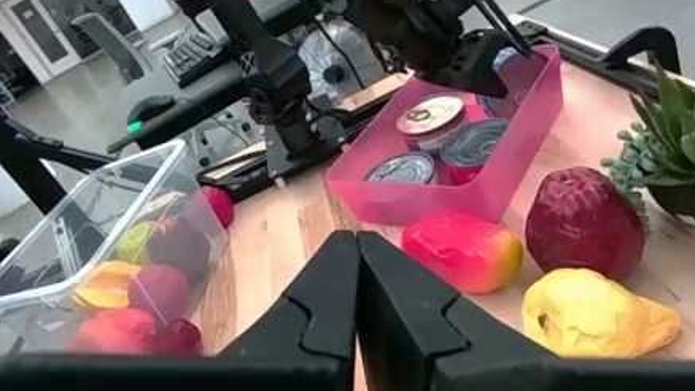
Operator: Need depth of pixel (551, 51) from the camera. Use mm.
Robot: around 598 mm
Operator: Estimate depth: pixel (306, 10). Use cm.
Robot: around 112.6 cm
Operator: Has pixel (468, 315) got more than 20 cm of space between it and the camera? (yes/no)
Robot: no
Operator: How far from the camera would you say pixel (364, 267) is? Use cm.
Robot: around 8.9 cm
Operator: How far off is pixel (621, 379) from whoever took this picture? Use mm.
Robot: around 37 mm
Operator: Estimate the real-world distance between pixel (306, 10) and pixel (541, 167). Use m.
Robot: around 0.756 m
